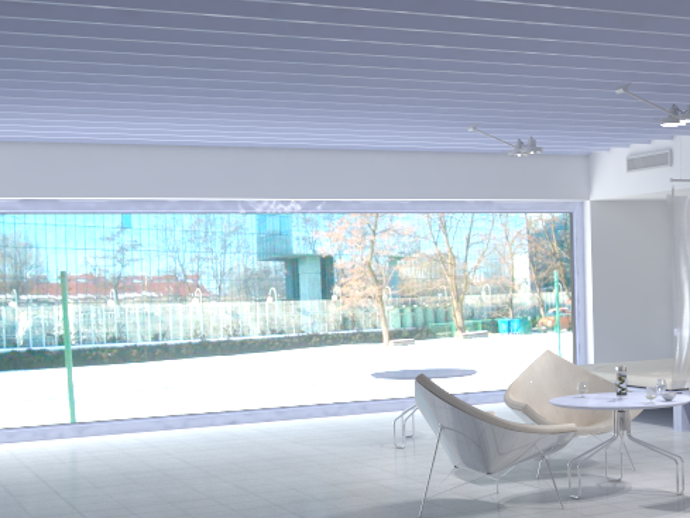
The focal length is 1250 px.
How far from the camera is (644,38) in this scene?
6.57 metres

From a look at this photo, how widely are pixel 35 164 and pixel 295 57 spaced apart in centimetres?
430

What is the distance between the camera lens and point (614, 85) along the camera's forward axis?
26.7ft

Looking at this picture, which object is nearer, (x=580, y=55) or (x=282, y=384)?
(x=580, y=55)

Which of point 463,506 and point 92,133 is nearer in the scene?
point 463,506

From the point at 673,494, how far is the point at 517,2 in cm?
300

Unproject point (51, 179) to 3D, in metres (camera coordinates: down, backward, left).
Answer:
(-0.63, -10.68, 2.38)

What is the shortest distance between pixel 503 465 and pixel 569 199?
6.35 meters

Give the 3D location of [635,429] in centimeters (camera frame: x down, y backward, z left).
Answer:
(136, -975, -231)

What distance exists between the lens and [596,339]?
12.6 m

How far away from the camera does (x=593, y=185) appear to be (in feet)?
41.0

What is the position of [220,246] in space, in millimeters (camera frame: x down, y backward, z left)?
(-120, -13018, 1247)

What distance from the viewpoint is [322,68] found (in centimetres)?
741

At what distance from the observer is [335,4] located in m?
5.56

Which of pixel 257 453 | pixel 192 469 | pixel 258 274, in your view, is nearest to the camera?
pixel 192 469

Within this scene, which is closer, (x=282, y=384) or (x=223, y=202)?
(x=223, y=202)

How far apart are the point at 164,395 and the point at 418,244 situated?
3.20m

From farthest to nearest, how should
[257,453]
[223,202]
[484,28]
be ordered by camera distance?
[223,202]
[257,453]
[484,28]

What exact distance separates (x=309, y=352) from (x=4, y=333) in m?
3.02

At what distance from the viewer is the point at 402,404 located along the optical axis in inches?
469

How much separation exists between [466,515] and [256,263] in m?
6.92

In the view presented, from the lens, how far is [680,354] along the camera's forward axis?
9.61 meters

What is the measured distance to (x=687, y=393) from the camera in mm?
9545
